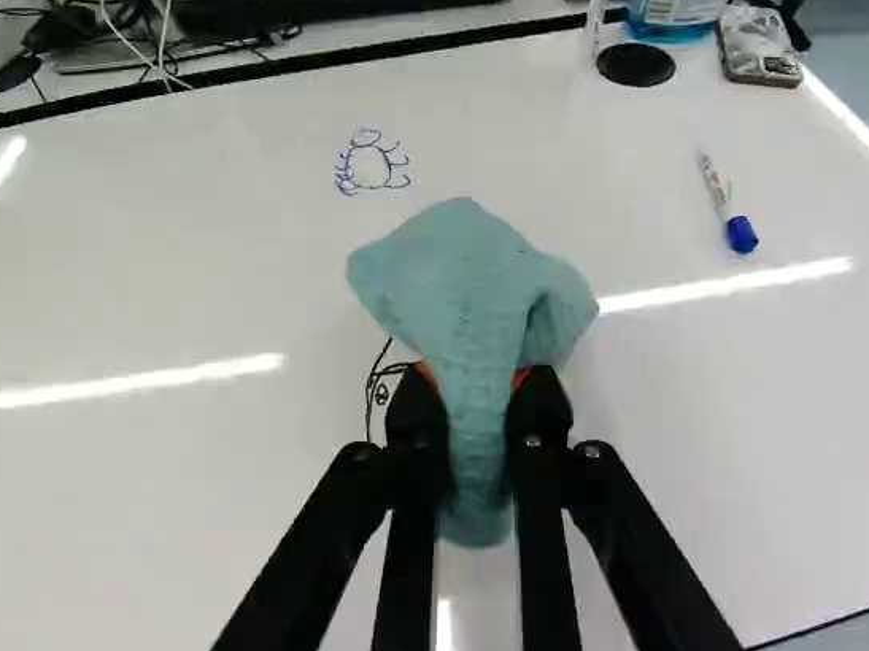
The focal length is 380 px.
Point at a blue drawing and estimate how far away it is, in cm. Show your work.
Pixel: (372, 165)
Edge pixels: (336, 165), (405, 154)
Span in the image = √((405 - 336)² + (165 - 154)²) = 70 px
Physical span ≈ 7.1 cm
Distance from the camera = focal length · physical span / span in the image = 380 · 7.1 / 70 = 38.5 cm
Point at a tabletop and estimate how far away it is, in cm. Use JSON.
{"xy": [777, 435], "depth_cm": 23.9}
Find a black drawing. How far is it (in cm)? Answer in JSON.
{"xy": [377, 378], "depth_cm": 27.2}
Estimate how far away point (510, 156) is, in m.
0.380
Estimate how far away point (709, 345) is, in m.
0.272
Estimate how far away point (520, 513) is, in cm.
10.5
